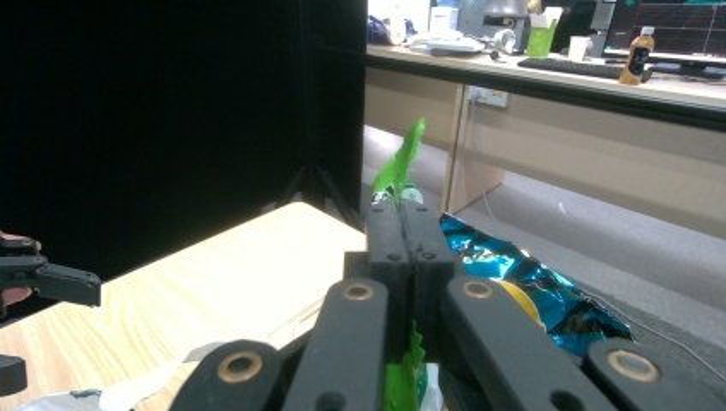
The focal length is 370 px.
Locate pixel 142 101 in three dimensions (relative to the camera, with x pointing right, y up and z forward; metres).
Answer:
(-0.661, 0.314, 1.112)

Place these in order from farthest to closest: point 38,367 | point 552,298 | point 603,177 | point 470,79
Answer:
point 603,177
point 470,79
point 38,367
point 552,298

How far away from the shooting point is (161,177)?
1225 millimetres

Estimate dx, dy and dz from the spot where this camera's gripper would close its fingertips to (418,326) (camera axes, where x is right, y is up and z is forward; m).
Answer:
(0.003, -0.019, -0.032)

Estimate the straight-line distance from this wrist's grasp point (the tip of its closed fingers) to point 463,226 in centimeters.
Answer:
19.6

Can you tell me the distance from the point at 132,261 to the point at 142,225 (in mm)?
134

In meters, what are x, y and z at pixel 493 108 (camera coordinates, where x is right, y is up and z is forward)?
(0.533, 0.396, 1.509)

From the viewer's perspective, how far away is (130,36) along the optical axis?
1038 millimetres

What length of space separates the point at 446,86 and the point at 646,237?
119.2cm

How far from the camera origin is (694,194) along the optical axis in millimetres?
1172

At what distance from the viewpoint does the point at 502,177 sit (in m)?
2.142

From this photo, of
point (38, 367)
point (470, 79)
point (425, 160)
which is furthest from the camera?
point (425, 160)

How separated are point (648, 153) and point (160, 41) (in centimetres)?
157.6

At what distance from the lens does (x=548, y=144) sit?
1418mm

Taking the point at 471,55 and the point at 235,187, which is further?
the point at 471,55

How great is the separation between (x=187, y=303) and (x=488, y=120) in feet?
4.557

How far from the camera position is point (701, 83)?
122.6cm

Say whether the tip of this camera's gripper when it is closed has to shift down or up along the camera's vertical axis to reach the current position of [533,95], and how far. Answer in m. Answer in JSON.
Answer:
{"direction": "up", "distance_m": 0.284}

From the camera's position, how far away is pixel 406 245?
86 mm

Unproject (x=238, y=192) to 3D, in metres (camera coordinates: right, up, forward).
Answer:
(-0.487, 0.053, 1.462)

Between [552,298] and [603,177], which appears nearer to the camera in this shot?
[552,298]

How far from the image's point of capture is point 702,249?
166.0cm

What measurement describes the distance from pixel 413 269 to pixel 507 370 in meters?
0.031

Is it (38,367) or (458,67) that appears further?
(458,67)

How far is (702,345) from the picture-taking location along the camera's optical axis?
48.01 inches

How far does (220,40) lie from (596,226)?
1841 mm

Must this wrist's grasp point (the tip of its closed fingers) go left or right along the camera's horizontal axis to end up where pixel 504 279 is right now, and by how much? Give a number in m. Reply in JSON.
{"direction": "right", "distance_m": 0.087}
